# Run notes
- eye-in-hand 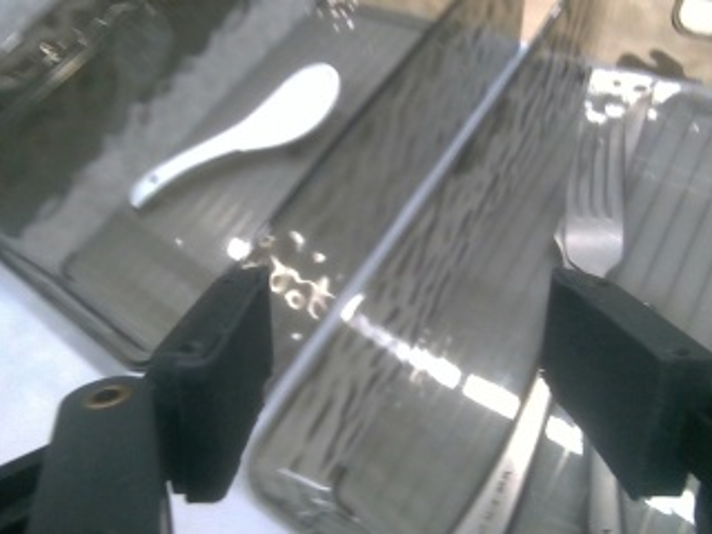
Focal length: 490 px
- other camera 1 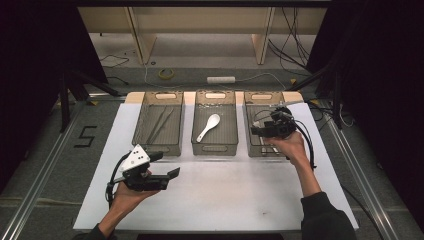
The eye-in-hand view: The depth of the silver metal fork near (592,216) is 9 inches.
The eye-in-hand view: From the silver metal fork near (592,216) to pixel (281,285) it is 6 inches.
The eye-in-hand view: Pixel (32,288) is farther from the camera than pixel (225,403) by 4 inches.
